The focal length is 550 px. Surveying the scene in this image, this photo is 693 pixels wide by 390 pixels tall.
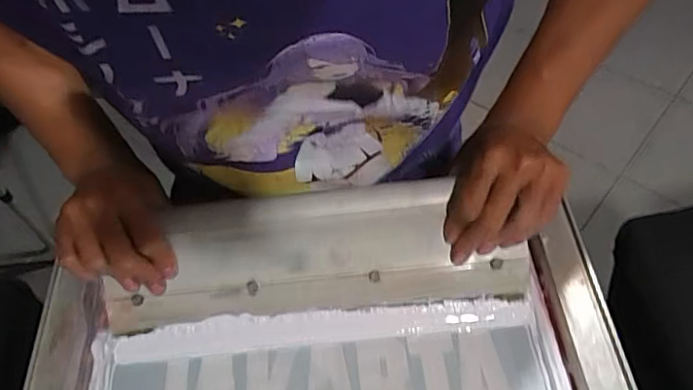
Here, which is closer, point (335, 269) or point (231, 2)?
point (231, 2)

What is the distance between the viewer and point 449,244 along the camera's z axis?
0.45 m

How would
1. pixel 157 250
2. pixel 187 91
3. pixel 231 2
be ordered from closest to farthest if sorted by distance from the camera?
pixel 231 2 → pixel 187 91 → pixel 157 250

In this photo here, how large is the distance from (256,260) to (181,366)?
0.11 meters

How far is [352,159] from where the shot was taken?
0.44 metres

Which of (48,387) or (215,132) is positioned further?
(48,387)

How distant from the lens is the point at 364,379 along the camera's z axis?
1.463 feet

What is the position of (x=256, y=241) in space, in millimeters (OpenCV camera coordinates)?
(-73, 37, 446)

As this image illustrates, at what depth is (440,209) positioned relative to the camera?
1.446 feet

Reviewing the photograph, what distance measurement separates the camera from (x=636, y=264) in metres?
0.50

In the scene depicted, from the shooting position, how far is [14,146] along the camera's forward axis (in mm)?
1786

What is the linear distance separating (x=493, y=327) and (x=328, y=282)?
14.1cm

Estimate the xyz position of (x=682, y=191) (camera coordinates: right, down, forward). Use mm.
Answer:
(1054, -11, 1732)

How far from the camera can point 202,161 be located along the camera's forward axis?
0.42m

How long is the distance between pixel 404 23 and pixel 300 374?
29.4 cm

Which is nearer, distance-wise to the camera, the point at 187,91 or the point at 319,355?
the point at 187,91

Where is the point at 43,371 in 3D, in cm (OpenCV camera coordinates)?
(-24.6, 14.3, 44.8)

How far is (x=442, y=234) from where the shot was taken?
445 mm

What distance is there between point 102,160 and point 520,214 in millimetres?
335

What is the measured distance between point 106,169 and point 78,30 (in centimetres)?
18.7

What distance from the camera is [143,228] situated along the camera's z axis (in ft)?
1.41

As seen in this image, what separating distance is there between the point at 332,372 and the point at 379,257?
10.2cm

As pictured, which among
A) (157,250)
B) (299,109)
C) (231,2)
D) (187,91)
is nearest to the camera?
(231,2)
